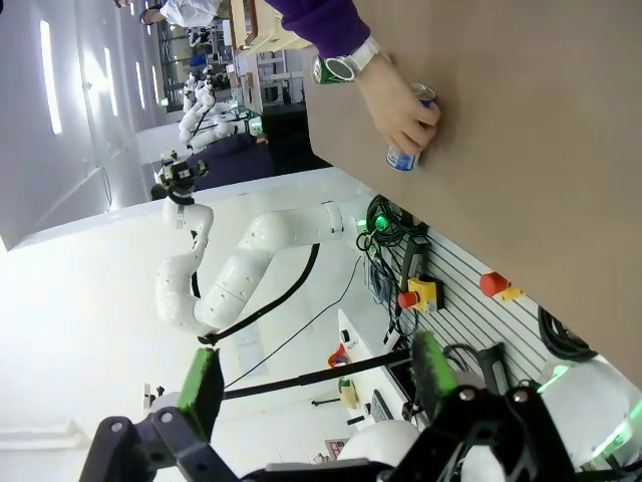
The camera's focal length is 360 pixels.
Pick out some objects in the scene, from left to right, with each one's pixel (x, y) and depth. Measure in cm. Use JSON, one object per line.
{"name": "green soda can", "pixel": [320, 73], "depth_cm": 52.5}
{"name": "white wristwatch", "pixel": [348, 67], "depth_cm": 44.5}
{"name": "red emergency stop button", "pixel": [408, 299], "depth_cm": 82.8}
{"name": "red emergency stop button", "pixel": [492, 284], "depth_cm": 51.6}

